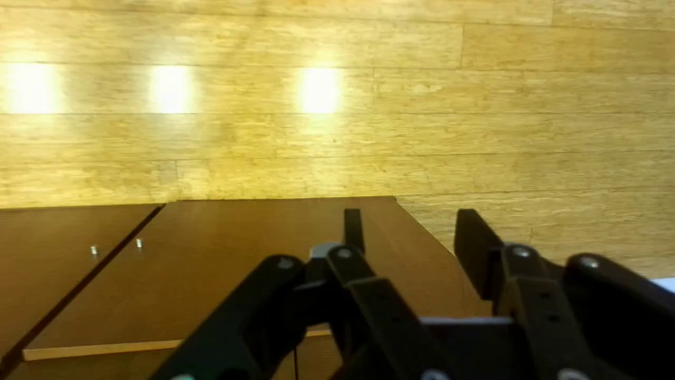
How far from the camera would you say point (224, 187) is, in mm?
~1183 millimeters
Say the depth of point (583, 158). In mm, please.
~1344 millimeters
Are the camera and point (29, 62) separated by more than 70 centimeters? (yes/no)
Yes
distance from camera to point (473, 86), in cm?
~122.2 centimeters
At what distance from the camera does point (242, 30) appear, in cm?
~108.5 centimeters
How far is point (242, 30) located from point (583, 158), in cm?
~119.5 centimeters
